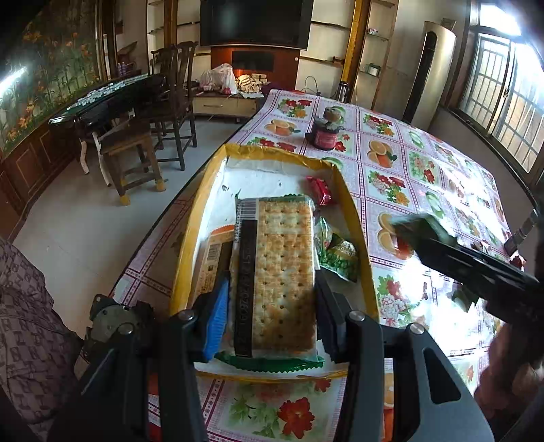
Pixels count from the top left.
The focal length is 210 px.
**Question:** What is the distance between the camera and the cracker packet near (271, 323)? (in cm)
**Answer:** around 9.5 centimetres

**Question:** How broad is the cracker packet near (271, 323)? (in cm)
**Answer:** around 4.4 centimetres

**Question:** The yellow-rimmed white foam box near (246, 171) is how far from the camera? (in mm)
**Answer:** around 324 millimetres

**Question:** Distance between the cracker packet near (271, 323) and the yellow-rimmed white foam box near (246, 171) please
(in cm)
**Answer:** around 26.7 centimetres

